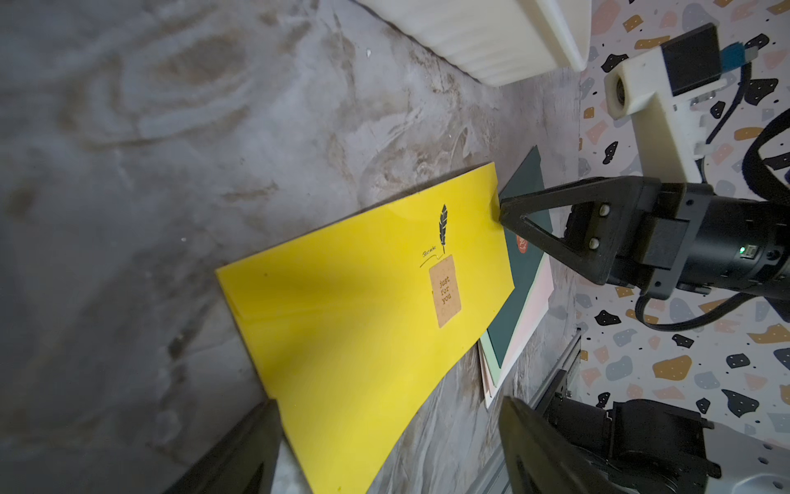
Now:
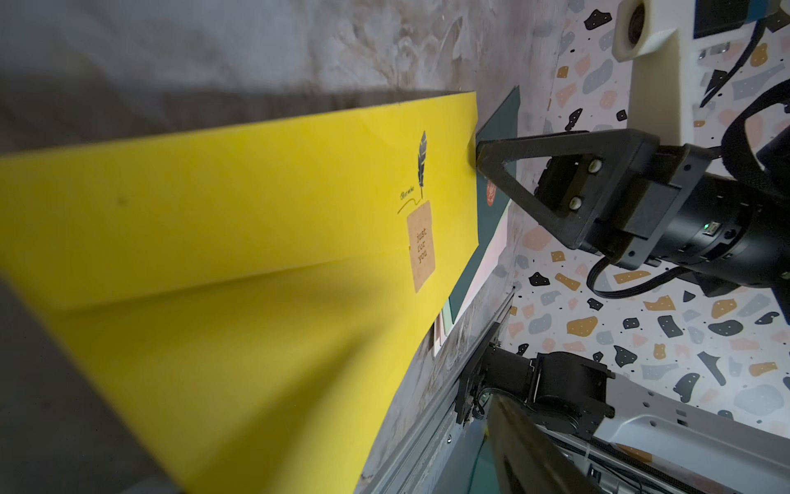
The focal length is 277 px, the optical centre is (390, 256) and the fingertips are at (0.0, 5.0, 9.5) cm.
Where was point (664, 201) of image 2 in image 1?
[676, 234]
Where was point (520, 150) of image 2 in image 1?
[535, 204]
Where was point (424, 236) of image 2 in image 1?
[447, 282]
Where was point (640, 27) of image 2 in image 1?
[623, 95]
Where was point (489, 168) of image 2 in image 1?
[510, 222]
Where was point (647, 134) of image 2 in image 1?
[646, 178]
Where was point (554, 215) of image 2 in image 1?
[577, 255]
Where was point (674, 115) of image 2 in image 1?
[675, 157]
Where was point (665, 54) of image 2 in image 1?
[652, 111]
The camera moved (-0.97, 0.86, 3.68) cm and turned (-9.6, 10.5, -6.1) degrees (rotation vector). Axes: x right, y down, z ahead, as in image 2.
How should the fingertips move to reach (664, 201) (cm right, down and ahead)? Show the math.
In image 1: (676, 234)
Lens distortion: small
Without the rotation = (676, 234) rotated by (9.6, -10.5, 6.1) degrees = (593, 218)
Parallax in x = 593 − 664 = -71 px
Pixels from centre = 593 − 390 = 203 px
Depth = (focal length × move right − pixels from centre × move ahead) ÷ parallax = (277 × (-0.97) − 203 × 3.68) ÷ (-71) = (-268.69 − 747.04) ÷ (-71) = -1015.73 ÷ (-71) = 14.3 cm
Right of the camera ≈ 14.2 cm
Down from the camera ≈ -2.7 cm
Offset = (right, down, depth) − fingertips = (14.2, -2.7, 14.3) − (0.0, 5.0, 9.5) = (14.2, -7.7, 4.8) cm
Would closing now pinch that exact spot? no
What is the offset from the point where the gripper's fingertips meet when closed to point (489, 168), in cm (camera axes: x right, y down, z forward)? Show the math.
In image 1: (510, 222)
Lens distortion: small, but non-square pixels can throw off triangulation
Estimated depth ≈ 18.2 cm
Right of the camera ≈ 6.6 cm
Down from the camera ≈ -5.4 cm
Offset = (right, down, depth) − fingertips = (6.6, -5.4, 18.2) − (0.0, 5.0, 9.5) = (6.6, -10.4, 8.7) cm
Would closing now pinch that exact spot? no
